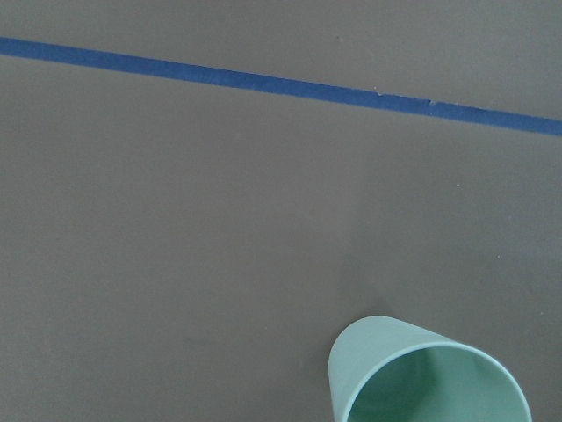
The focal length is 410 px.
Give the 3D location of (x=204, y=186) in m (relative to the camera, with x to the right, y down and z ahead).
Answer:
(-0.044, -0.015, 0.235)

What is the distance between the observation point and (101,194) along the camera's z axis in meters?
0.232

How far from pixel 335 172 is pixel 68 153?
153 millimetres

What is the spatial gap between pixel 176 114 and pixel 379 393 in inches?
7.84

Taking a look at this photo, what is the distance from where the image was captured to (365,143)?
24.0 centimetres

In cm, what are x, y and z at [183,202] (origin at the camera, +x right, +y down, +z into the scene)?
(-5.6, -0.6, 23.5)

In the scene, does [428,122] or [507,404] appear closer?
[507,404]

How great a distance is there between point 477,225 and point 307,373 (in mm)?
133

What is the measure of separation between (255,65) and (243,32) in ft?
0.066

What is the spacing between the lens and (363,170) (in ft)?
0.788

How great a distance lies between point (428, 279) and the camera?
241mm

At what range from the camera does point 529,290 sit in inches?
9.63

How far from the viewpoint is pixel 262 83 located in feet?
0.779

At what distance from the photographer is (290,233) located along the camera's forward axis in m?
0.238

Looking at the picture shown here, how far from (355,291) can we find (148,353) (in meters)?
0.124

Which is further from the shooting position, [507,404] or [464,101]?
[464,101]

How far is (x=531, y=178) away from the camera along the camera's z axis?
246 millimetres

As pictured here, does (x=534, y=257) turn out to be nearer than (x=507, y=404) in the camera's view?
No

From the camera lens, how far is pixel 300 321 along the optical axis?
0.237 m

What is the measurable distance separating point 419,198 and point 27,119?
0.754ft

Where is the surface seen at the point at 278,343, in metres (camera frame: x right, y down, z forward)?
(-0.001, 0.076, 0.237)
